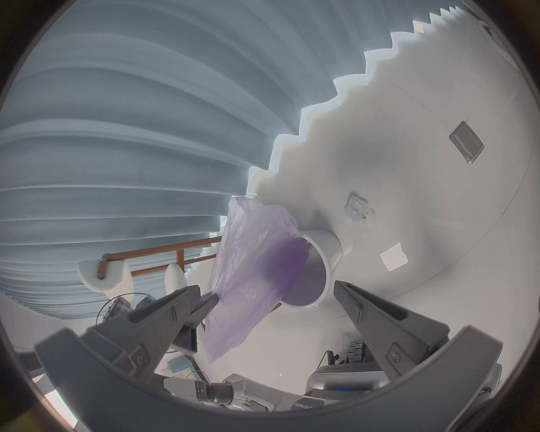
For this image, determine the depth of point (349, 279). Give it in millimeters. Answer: 479mm
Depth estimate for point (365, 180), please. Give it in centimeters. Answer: 43.9cm
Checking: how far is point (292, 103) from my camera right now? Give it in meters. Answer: 0.485m
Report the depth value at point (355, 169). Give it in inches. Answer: 18.1in
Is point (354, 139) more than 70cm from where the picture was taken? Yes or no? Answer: No
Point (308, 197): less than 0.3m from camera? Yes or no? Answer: No
